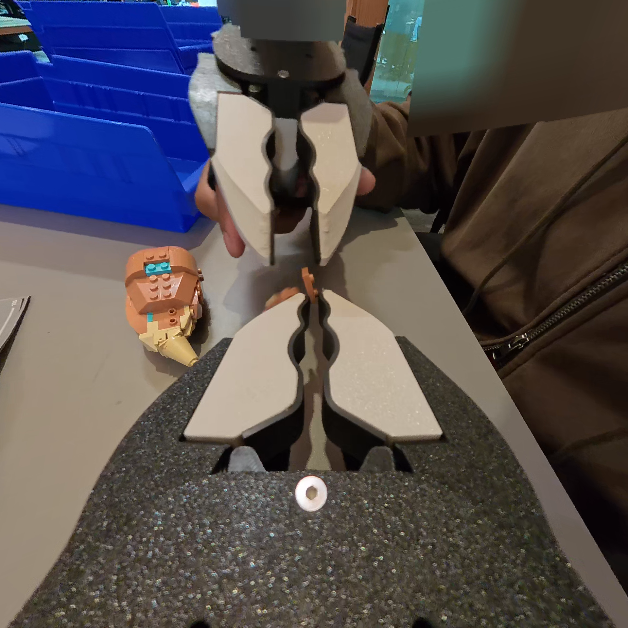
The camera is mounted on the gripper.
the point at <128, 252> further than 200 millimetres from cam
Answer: Yes.
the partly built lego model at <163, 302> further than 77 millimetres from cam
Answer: Yes.
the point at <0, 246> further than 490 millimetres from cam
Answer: No.
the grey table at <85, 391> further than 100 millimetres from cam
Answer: Yes.
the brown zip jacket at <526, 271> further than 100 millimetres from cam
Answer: Yes.
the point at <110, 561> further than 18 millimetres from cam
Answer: Yes.
